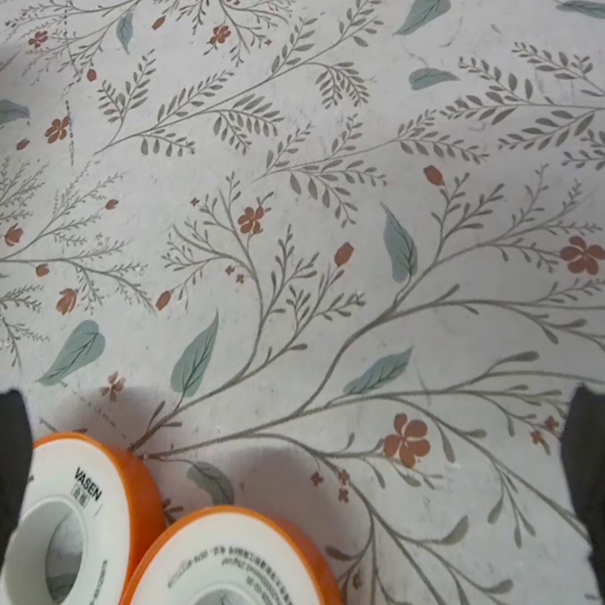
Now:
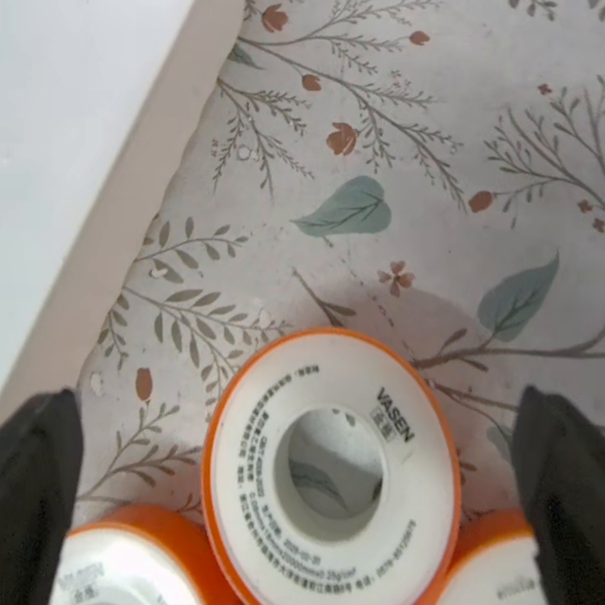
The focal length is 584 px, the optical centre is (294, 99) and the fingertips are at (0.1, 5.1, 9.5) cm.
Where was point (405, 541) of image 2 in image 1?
[101, 580]
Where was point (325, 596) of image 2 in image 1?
out of view
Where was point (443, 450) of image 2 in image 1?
[121, 492]
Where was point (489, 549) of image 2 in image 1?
[158, 551]
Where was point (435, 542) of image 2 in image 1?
[121, 568]
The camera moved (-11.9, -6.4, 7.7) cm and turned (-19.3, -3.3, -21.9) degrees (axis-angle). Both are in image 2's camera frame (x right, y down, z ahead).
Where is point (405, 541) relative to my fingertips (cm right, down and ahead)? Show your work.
Match in image 1: (101, 580)
Lens distortion: small
Without the rotation = (101, 580) rotated by (19.3, 3.3, 21.9) degrees = (62, 235)
Shift in x = 62 - 405 = -343 px
Pixels from centre = 62 - 294 = -232 px
Depth = (focal length × move right - pixels from centre × move ahead) / shift = (584 × (-11.9) - (-232) × 7.7) / (-343) = (-6949.6 - (-1786.4)) / (-343) = -5163.2 / (-343) = 15.1 cm
Right of the camera ≈ 2.9 cm
Down from the camera ≈ 10.7 cm
From the fingertips = (right, down, depth) - fingertips = (2.9, 10.7, 15.1) - (0.1, 5.1, 9.5) = (2.8, 5.6, 5.6) cm
Would closing now pinch that exact spot? no
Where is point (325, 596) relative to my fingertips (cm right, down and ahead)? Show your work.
Match in image 1: out of view, so can't triangulate
Estimated depth ≈ 15.7 cm
Right of the camera ≈ 0.9 cm
Down from the camera ≈ 12.5 cm
From the fingertips = (right, down, depth) - fingertips = (0.9, 12.5, 15.7) - (0.1, 5.1, 9.5) = (0.8, 7.4, 6.2) cm
Would closing now pinch that exact spot? no
